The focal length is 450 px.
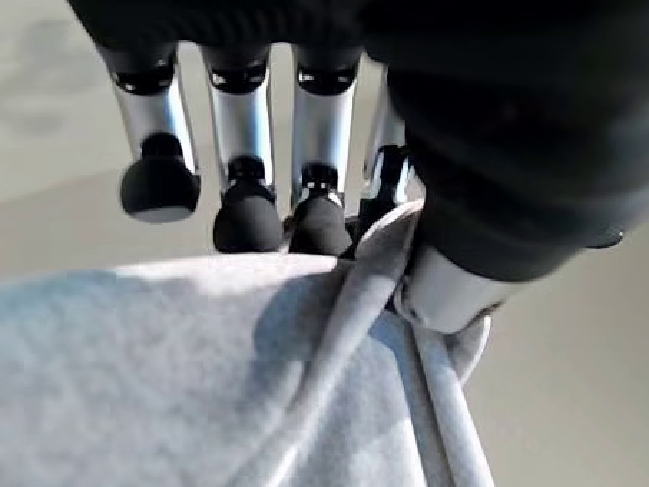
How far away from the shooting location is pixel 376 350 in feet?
0.38

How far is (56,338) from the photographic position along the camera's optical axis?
81 mm

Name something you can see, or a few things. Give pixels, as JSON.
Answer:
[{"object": "garment", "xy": [129, 433]}]

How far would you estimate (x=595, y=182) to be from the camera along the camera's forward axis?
0.06m

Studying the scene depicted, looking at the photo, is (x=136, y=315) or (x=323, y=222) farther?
(x=323, y=222)

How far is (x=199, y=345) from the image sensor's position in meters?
0.10

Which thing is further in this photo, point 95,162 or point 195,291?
point 95,162

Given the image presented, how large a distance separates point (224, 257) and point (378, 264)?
37 mm

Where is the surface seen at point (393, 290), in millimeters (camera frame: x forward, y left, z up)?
(107, -16, -11)

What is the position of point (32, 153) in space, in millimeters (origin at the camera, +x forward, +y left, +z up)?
(567, 371, 113)

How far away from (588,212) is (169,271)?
3.18 inches

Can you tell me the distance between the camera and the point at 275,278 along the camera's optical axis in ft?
0.36

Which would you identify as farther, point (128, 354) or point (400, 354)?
point (400, 354)

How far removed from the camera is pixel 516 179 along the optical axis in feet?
0.22

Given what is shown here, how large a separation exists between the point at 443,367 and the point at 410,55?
7.6 centimetres

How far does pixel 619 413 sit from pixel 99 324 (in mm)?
786

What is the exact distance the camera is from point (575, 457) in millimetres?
615

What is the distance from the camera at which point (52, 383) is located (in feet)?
0.26
